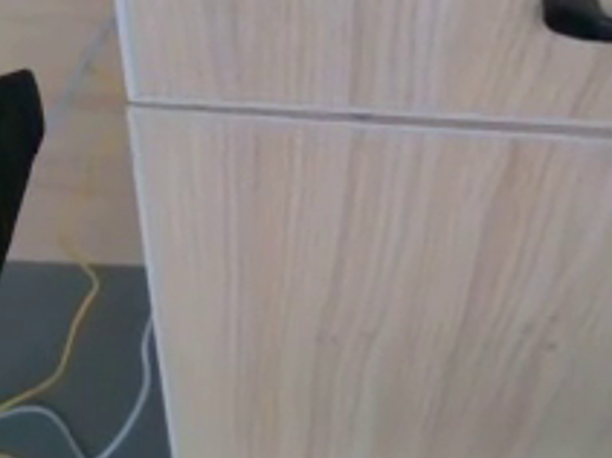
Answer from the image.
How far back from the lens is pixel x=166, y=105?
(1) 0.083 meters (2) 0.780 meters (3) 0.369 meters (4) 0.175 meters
3
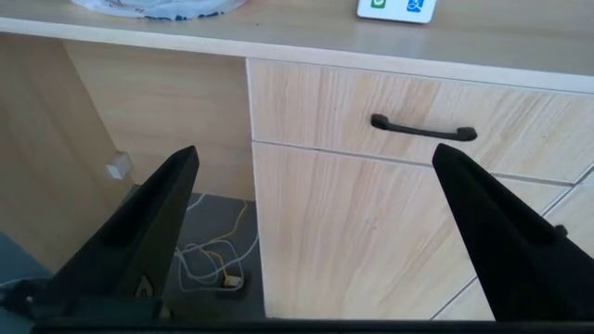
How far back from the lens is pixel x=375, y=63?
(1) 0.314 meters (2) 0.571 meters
1
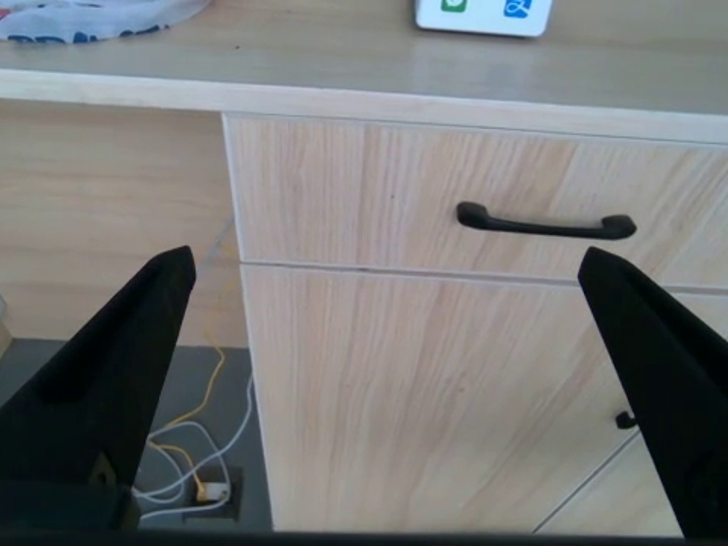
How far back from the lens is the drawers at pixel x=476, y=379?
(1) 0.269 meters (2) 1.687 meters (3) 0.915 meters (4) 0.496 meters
4
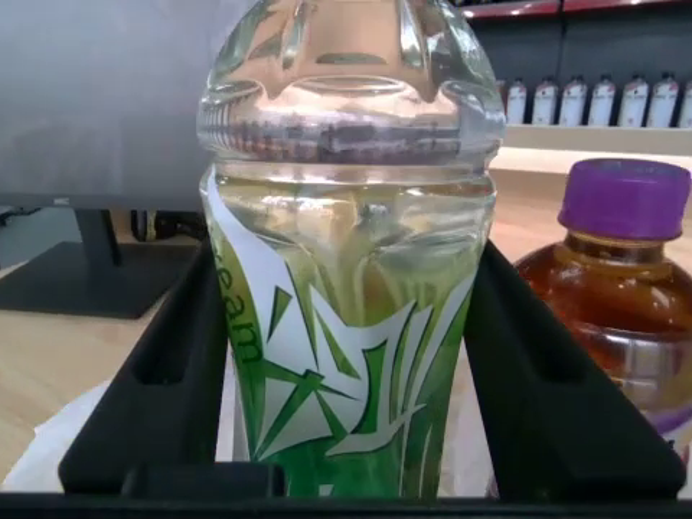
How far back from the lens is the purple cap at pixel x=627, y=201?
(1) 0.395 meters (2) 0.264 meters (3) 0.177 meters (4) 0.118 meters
4
